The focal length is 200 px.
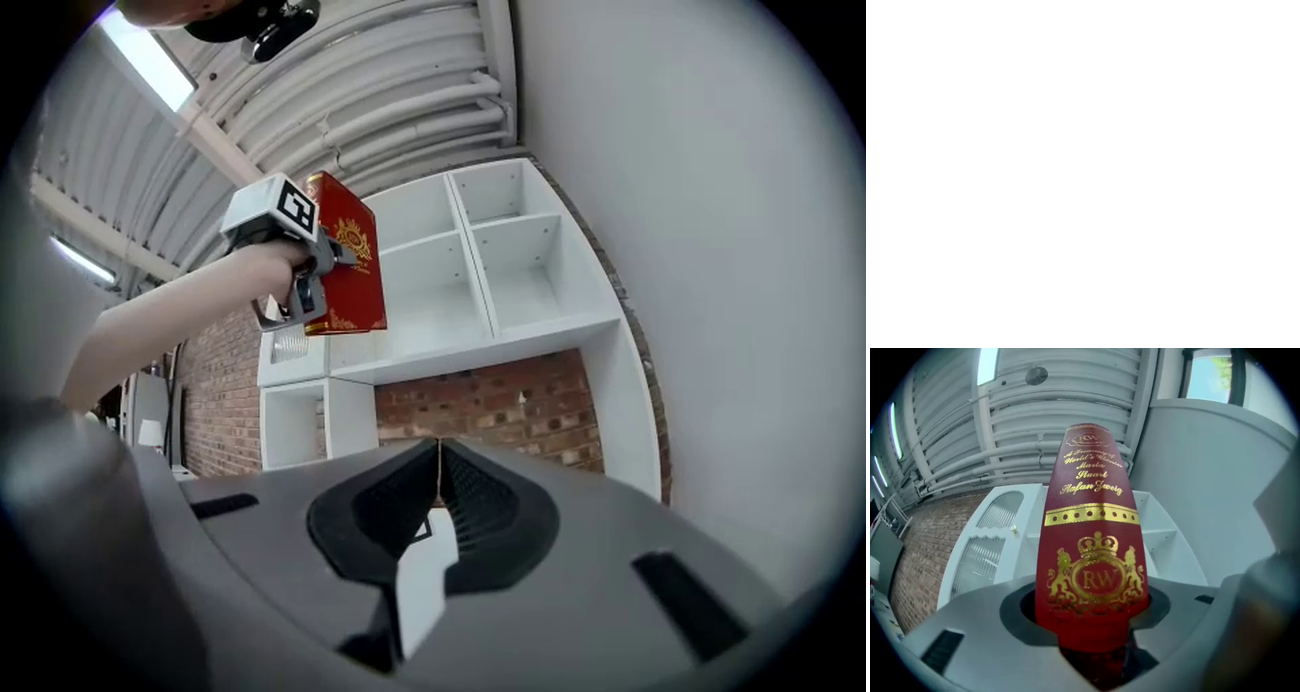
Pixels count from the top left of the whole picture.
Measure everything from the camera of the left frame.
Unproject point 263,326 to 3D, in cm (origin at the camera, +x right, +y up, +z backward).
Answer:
(-20.0, 1.9, -19.3)

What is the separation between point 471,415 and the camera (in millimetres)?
654

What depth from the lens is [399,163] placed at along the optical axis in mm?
998

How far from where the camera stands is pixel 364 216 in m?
0.350

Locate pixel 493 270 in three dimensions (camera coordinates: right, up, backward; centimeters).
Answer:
(19.5, 25.4, -67.2)

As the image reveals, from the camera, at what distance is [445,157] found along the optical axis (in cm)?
102.9

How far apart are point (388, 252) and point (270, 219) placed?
1.378 feet

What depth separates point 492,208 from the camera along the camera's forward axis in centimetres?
74.2

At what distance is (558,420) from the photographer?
0.585 meters

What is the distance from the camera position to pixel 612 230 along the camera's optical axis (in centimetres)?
60.5

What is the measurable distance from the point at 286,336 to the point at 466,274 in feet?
2.014

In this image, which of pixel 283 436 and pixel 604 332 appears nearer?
pixel 604 332

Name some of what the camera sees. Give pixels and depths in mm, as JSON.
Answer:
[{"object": "book", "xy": [359, 293], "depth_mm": 321}]

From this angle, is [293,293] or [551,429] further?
[551,429]

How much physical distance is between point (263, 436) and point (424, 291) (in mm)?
718

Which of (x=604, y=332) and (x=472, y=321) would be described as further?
(x=472, y=321)

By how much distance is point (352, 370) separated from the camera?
1.516 ft

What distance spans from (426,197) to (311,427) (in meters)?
0.959
